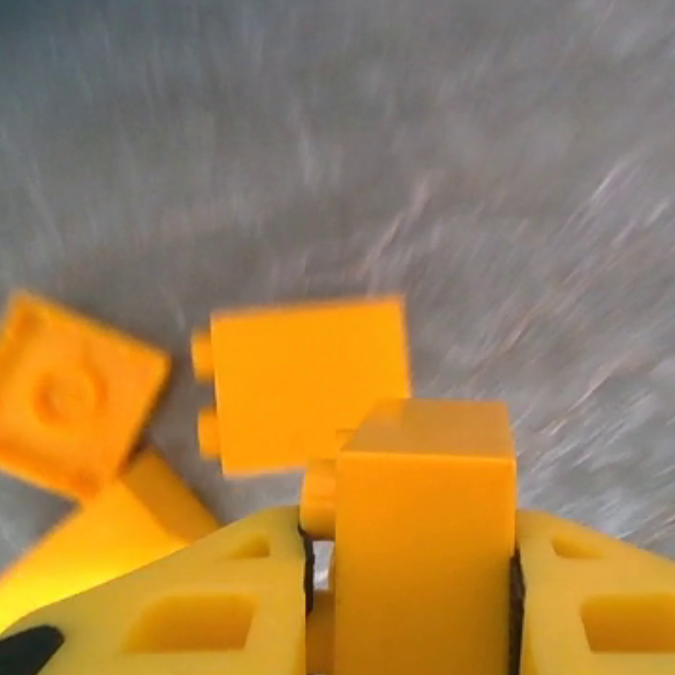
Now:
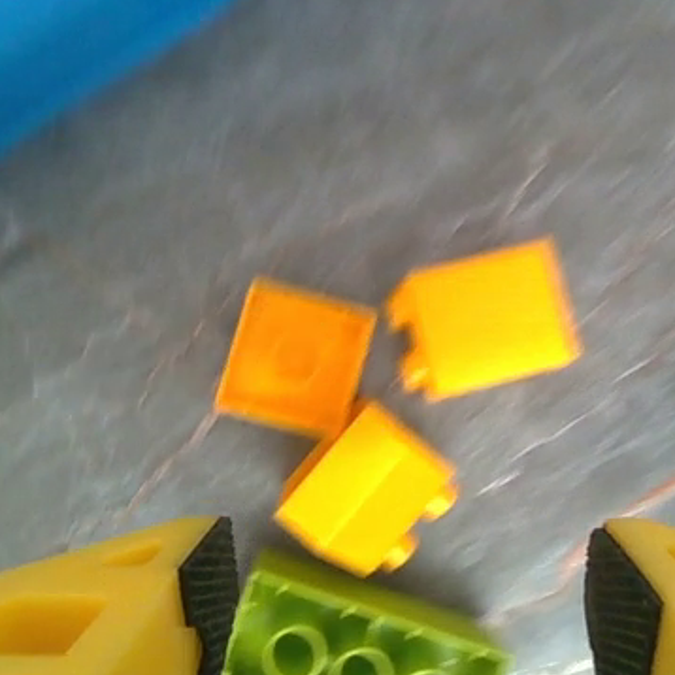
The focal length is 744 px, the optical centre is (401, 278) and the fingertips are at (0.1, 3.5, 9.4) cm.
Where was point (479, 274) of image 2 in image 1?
[304, 329]
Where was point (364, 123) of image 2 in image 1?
[210, 118]
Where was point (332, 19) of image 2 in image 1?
out of view
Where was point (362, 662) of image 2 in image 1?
out of view
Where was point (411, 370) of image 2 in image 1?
[208, 433]
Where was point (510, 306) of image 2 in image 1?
[338, 374]
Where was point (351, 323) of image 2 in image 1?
[137, 366]
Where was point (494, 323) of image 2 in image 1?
[314, 393]
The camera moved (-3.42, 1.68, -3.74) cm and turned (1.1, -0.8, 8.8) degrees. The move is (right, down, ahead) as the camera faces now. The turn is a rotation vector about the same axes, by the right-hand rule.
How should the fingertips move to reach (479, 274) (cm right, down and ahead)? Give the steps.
Match in image 1: (304, 329)
Lens distortion: small
With the camera's turn undone = (304, 329) rotated by (-1.1, 0.8, -8.8) degrees = (324, 357)
Shift in x = 324 - 479 = -155 px
Pixels from centre = 324 - 401 = -77 px
Depth = (focal length * move right - pixels from centre * move ahead) / shift = (744 * (-3.42) - (-77) * (-3.74)) / (-155) = (-2544.48 - 287.98) / (-155) = -2832.46 / (-155) = 18.3 cm
Right of the camera = (x - centre x) * depth / focal length = (479 - 401) * 18.3 / 744 = 1.9 cm
Down from the camera = (y - centre y) * depth / focal length = (274 - 278) * 18.3 / 744 = -0.1 cm
Offset = (right, down, depth) - fingertips = (1.9, -0.1, 18.3) - (0.1, 3.5, 9.4) = (1.8, -3.6, 8.9) cm
Between the fingers? no
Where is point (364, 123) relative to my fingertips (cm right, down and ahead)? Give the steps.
Match in image 1: (210, 118)
Lens distortion: small
With the camera's turn undone = (210, 118) rotated by (-1.1, 0.8, -8.8) degrees = (201, 163)
Shift in x = 201 - 364 = -163 px
Pixels from centre = 201 - 401 = -200 px
Depth = (focal length * move right - pixels from centre * move ahead) / shift = (744 * (-3.42) - (-200) * (-3.74)) / (-163) = (-2544.48 - 748) / (-163) = -3292.48 / (-163) = 20.2 cm
Right of the camera = (x - centre x) * depth / focal length = (364 - 401) * 20.2 / 744 = -1.0 cm
Down from the camera = (y - centre y) * depth / focal length = (123 - 278) * 20.2 / 744 = -4.2 cm
Offset = (right, down, depth) - fingertips = (-1.0, -4.2, 20.2) - (0.1, 3.5, 9.4) = (-1.1, -7.7, 10.8) cm
Between the fingers? no
